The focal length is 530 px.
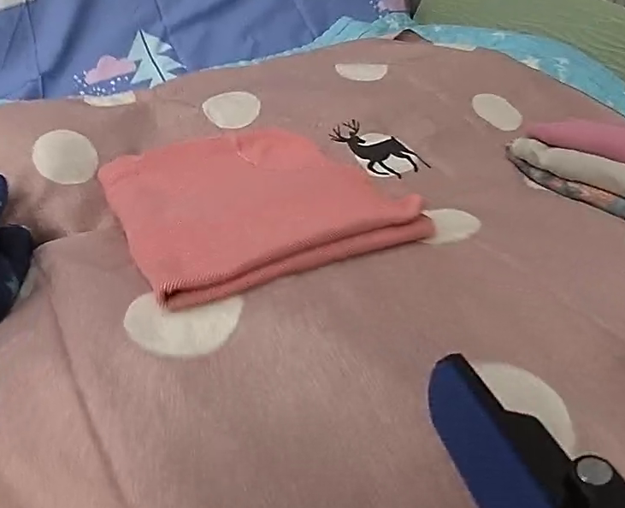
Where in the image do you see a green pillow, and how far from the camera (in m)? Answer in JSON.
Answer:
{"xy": [539, 16], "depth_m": 0.867}

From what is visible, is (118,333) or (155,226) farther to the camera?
(155,226)

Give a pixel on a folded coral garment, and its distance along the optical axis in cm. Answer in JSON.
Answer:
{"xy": [262, 213], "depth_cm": 36.6}

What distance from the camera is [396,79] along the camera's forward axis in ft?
2.13

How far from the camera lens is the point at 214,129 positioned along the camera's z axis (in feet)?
1.82

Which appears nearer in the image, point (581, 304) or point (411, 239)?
point (581, 304)

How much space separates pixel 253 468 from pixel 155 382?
6.7 cm

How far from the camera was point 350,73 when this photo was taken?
658 millimetres

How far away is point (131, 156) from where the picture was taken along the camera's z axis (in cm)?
51.4

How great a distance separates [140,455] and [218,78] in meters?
0.54

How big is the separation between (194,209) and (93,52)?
0.57 meters

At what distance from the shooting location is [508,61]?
0.71m

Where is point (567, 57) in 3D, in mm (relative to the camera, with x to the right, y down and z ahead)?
(428, -302, 742)

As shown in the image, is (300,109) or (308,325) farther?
(300,109)

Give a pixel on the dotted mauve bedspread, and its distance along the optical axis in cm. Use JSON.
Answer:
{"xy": [222, 468], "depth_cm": 20.7}

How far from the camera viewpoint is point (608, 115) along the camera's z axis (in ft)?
2.06

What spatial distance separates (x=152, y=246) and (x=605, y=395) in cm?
29.7

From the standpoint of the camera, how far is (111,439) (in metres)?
0.21

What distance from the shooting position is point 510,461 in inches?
3.21

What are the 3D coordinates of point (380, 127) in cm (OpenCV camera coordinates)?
(7.9, -14.1, 57.8)
